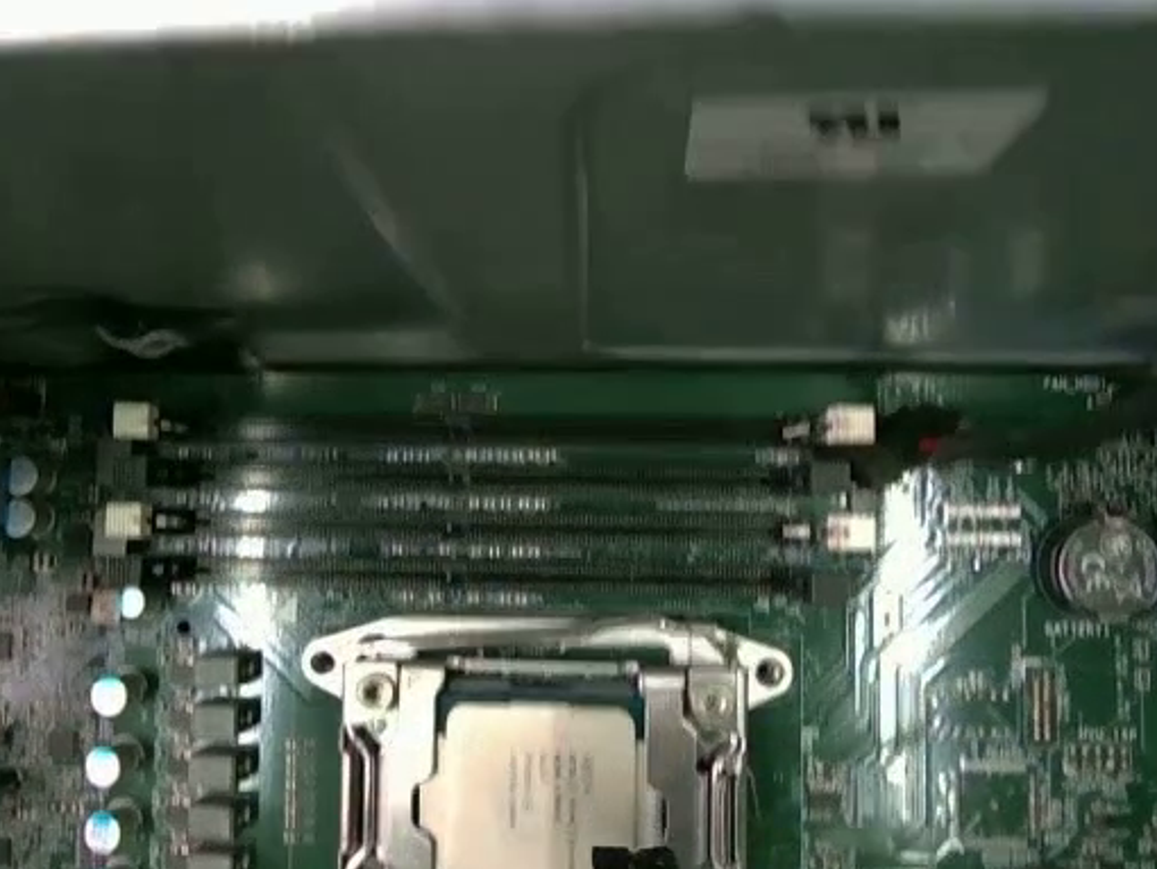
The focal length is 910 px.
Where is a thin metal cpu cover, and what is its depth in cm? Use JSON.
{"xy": [511, 743], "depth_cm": 18.1}
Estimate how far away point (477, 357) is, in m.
0.192
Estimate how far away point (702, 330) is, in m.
0.168
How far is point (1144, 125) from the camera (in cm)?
8.1
